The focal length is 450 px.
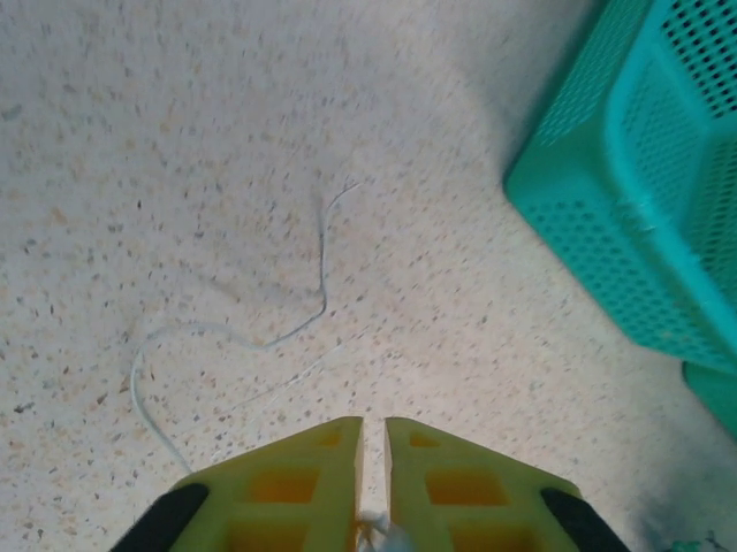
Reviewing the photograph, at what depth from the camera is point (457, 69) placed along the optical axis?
0.31m

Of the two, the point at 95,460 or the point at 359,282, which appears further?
the point at 359,282

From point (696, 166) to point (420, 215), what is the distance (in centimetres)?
36.2

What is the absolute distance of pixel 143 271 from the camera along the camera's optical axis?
0.655 ft

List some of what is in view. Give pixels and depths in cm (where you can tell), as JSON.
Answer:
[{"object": "loose whitish wire", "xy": [321, 276]}, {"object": "table", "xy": [173, 137], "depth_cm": 21.2}]

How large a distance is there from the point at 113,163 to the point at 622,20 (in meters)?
0.32

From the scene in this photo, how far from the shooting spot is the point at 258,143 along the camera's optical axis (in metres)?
0.23

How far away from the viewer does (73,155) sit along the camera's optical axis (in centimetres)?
19.1

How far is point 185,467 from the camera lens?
0.657ft

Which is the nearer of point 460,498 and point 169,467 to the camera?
point 460,498

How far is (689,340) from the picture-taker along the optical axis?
307 mm

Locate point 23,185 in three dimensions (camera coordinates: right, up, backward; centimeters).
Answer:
(-14.1, 3.7, -18.1)

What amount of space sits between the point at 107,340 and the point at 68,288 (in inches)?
1.06

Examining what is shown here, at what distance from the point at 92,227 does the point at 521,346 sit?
26.6 cm

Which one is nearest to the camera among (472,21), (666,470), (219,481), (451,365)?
(219,481)

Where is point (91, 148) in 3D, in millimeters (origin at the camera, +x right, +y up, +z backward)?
(-121, 55, -195)

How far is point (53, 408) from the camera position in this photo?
178 millimetres

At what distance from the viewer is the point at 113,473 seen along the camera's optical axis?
0.611 ft
